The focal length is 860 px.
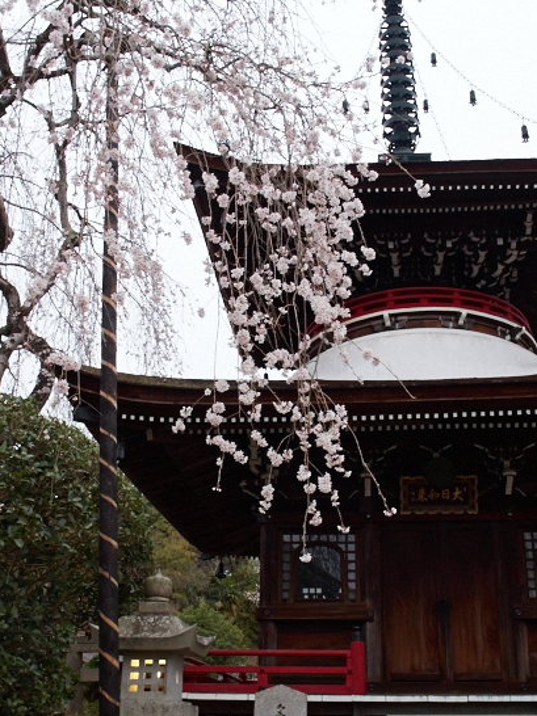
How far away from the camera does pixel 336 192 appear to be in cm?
586

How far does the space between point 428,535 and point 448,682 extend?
67.5 inches

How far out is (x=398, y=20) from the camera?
58.0 feet

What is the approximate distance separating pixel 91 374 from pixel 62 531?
2628 mm

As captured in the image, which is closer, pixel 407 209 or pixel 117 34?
pixel 117 34

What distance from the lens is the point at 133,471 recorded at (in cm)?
1064

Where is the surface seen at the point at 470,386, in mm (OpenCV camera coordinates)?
(2084, 294, 8833)

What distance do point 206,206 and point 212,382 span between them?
167 inches

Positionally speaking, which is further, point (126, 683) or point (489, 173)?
point (489, 173)

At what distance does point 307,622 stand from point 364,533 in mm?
1252

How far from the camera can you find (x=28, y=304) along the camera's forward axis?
24.5 feet

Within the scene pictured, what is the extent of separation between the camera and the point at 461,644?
9.87m

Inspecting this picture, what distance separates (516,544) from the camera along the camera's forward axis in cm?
1014

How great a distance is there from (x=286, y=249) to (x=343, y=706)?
513 centimetres

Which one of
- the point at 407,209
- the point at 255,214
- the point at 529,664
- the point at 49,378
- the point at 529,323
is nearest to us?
the point at 255,214

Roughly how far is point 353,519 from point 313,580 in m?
0.88

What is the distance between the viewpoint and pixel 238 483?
11035 millimetres

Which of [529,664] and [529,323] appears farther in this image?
[529,323]

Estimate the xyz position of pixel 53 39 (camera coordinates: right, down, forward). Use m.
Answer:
(-1.19, -1.75, 4.88)

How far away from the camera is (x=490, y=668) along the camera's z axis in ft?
31.9

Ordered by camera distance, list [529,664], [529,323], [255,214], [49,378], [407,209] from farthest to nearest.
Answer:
[529,323], [407,209], [529,664], [49,378], [255,214]

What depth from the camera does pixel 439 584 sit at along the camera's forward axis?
10.1 m

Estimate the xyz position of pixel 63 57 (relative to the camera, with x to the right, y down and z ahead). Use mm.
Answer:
(-1271, -1864, 5474)
